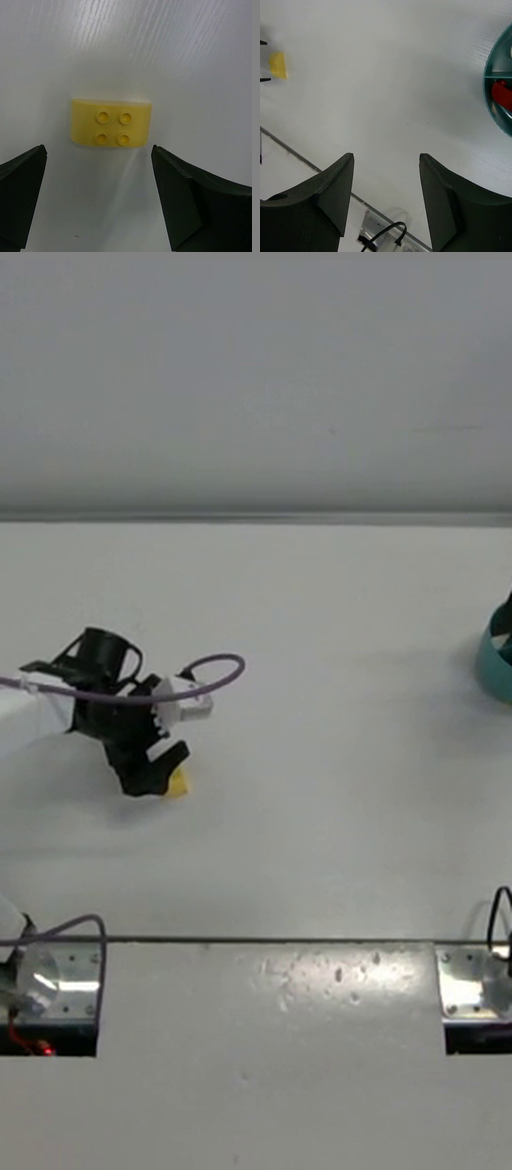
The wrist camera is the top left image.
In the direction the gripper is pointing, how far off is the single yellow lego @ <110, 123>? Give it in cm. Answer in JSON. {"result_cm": 1.5}
